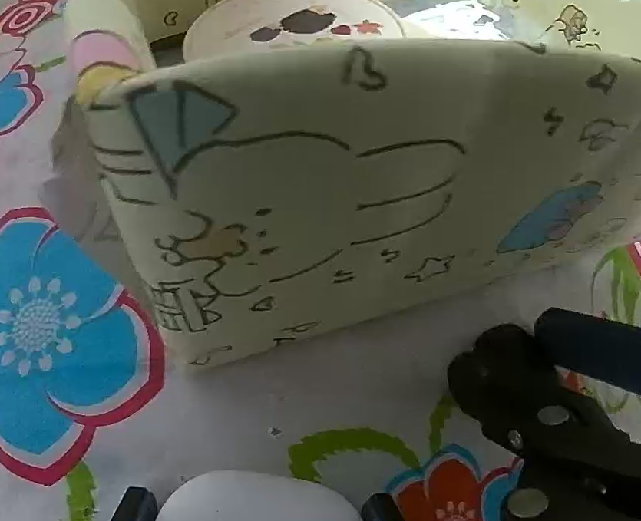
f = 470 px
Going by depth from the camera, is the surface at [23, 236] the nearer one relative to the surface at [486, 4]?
Yes.
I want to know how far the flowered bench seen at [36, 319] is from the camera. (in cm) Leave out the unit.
12.9
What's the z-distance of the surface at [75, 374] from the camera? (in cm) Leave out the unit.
12.2
